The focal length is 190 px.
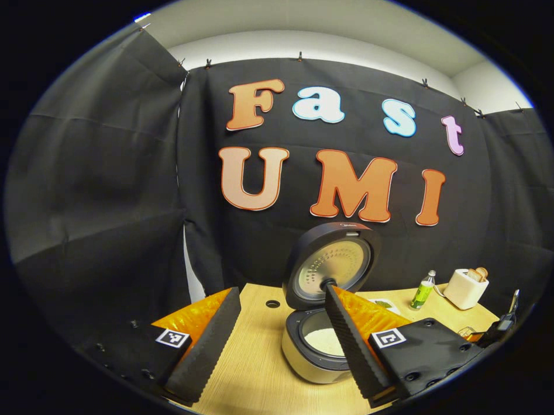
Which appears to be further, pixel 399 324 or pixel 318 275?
pixel 318 275

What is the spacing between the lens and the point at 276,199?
0.816 metres

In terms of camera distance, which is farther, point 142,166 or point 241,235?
point 241,235

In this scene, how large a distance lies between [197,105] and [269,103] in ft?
1.370

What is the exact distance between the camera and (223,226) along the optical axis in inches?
37.24

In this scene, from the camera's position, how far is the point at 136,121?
1.705ft

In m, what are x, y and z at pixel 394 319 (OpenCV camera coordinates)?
(0.068, 0.074, 0.074)

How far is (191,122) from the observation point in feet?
2.725

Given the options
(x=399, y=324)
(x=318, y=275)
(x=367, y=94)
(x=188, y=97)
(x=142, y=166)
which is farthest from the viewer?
(x=188, y=97)

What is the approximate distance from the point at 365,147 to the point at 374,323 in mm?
817

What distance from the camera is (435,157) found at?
2.163ft

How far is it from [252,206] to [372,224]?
554 mm

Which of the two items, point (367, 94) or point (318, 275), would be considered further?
point (367, 94)

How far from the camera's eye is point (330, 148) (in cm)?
74.2

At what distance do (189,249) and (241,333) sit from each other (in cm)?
62.9

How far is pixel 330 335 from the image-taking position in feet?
1.245

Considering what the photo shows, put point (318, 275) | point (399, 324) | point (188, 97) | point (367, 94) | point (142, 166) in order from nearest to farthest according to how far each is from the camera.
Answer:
point (399, 324), point (318, 275), point (142, 166), point (367, 94), point (188, 97)

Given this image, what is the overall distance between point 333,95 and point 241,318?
1133 mm

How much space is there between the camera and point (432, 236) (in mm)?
708

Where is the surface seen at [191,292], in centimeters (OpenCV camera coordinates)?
(-53.4, 59.2, 95.3)

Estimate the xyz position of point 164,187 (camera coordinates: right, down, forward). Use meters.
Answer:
(-0.536, -0.110, 0.768)

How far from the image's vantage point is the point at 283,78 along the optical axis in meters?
0.726

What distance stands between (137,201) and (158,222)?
0.524ft
